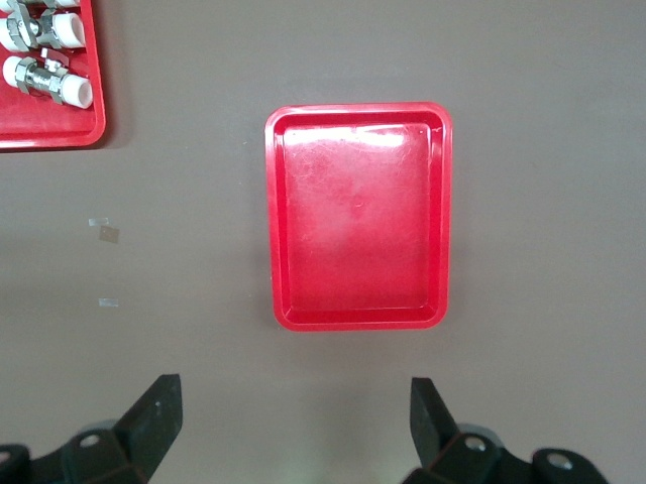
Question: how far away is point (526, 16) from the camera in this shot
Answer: About 54.1 cm.

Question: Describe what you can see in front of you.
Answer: Two red trays sit on a plain grey surface, one near the middle and one partly visible in the top left corner holding metal fittings with white ends. A few small pieces of tape are stuck to the surface on the left. The two black fingers of your gripper show along the bottom edge.

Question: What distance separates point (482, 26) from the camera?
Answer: About 54.5 cm.

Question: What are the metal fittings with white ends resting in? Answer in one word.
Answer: Tray

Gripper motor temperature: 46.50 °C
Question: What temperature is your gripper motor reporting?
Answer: 46.50 °C

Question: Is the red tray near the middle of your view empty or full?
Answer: It is empty

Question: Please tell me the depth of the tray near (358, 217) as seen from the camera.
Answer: I'd say 59.4 cm.

